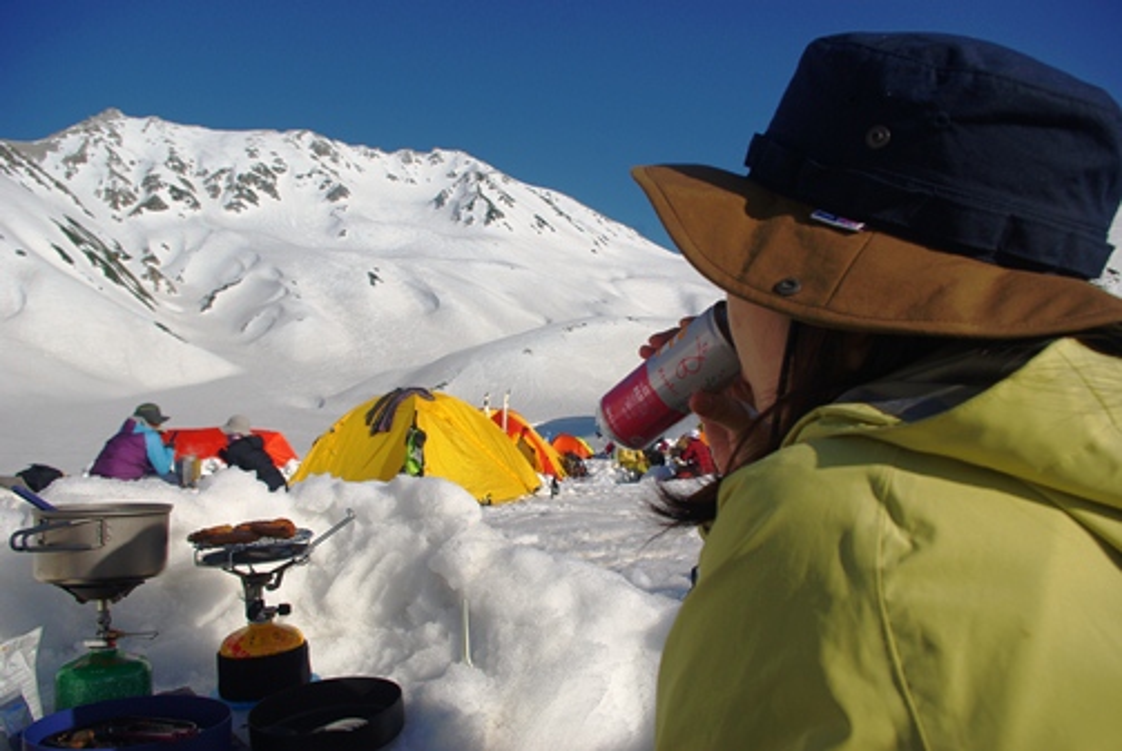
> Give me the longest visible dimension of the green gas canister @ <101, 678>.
11 cm
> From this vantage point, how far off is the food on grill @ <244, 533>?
148 cm
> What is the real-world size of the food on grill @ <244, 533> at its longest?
13 cm
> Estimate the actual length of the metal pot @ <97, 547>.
17 cm
